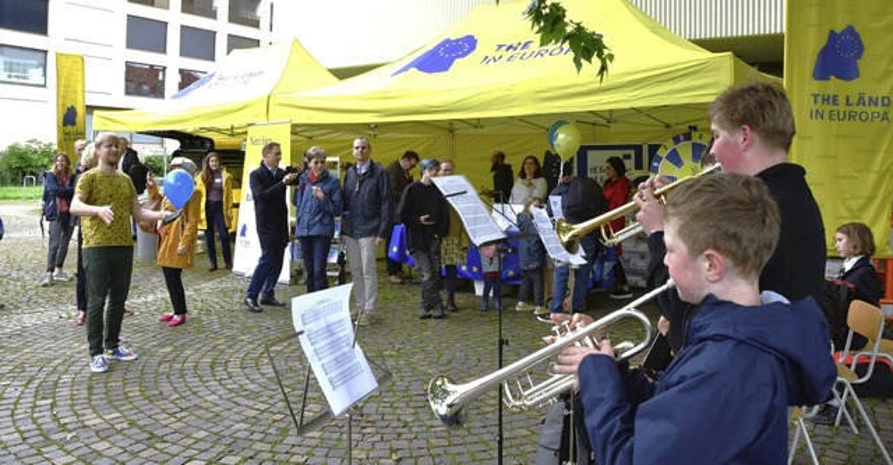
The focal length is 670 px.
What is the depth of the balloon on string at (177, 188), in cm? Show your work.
Edge pixels: (179, 168), (179, 209)
Real span ≈ 35.4 cm
Span in the image = 209 - 168 = 41 px
Distance from the camera = focal length * real span / span in the image = 670 * 35.4 / 41 = 578.5 cm
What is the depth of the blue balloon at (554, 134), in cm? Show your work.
Edge pixels: (567, 121), (551, 147)
Real span ≈ 39.6 cm
Span in the image = sqrt((567 - 551)^2 + (147 - 121)^2) = 31 px
Distance from the camera = focal length * real span / span in the image = 670 * 39.6 / 31 = 855.9 cm
